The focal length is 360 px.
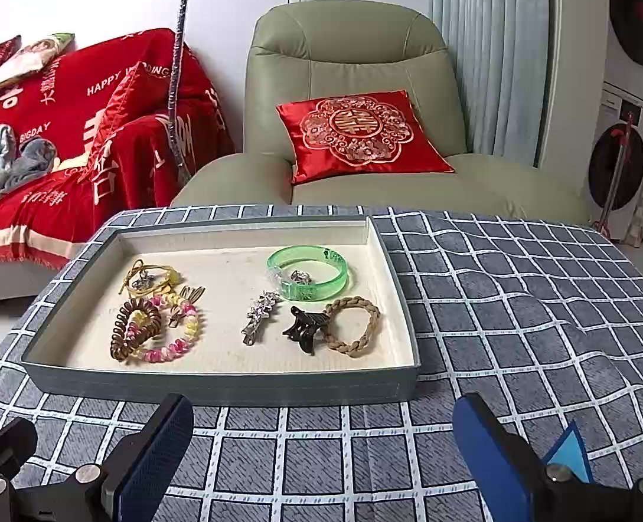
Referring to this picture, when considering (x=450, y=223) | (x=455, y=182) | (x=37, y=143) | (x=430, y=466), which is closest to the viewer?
(x=430, y=466)

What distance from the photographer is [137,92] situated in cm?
91.2

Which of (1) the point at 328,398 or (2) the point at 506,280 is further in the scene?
(2) the point at 506,280

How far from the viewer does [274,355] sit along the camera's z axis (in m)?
0.26

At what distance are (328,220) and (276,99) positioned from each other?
0.91 meters

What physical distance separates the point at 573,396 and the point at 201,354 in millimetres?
287

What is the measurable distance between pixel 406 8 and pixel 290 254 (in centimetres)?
131.4

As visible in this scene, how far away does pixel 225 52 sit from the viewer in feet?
4.71

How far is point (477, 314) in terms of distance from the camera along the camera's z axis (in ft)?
0.98

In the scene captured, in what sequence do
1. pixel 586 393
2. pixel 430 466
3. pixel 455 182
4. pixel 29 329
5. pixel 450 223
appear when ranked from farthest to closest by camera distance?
1. pixel 455 182
2. pixel 450 223
3. pixel 29 329
4. pixel 586 393
5. pixel 430 466

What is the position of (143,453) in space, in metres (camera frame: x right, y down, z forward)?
(-0.042, 0.043, 0.068)

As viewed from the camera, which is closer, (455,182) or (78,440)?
(78,440)

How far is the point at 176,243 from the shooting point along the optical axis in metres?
0.39

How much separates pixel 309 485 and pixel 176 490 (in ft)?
0.26

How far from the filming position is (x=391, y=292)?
0.29 m

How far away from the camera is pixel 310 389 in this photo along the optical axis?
0.685 ft

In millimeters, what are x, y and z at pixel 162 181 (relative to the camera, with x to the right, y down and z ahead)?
(-396, -207, 836)

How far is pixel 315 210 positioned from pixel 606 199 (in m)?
1.59

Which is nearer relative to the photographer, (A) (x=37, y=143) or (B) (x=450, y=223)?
(B) (x=450, y=223)

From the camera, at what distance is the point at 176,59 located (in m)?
0.72

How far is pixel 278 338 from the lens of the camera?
27.1 cm

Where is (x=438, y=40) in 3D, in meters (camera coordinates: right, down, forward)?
(0.444, -0.864, 1.164)

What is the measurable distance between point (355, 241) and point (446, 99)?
105.5 centimetres
